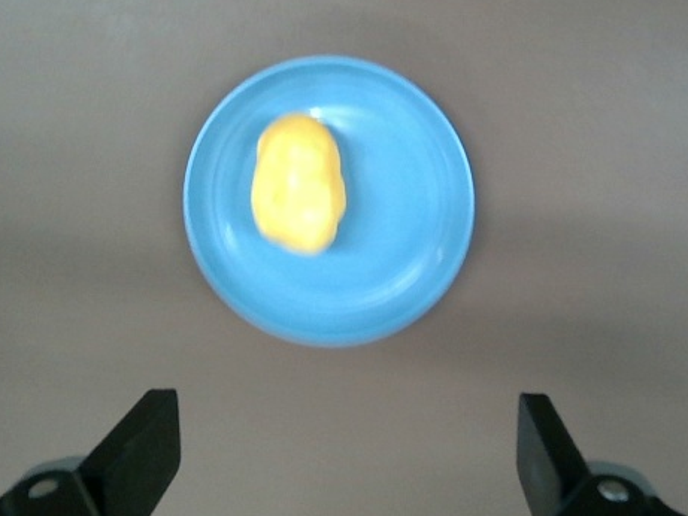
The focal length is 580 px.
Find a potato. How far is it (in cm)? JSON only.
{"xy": [300, 184], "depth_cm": 36.5}
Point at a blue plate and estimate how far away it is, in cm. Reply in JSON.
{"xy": [403, 269], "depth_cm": 41.7}
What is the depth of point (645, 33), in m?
0.404
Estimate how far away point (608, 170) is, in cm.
41.8
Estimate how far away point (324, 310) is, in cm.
42.1
